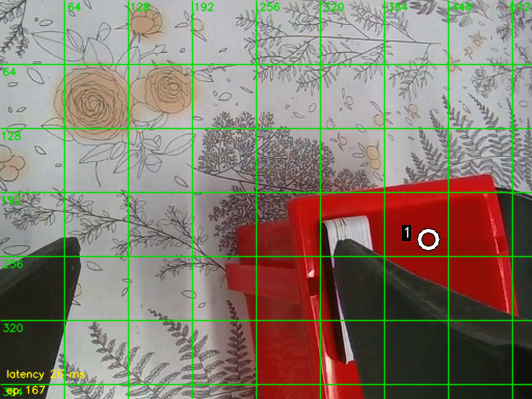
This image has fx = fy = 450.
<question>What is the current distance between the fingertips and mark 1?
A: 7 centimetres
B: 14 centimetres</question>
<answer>B</answer>
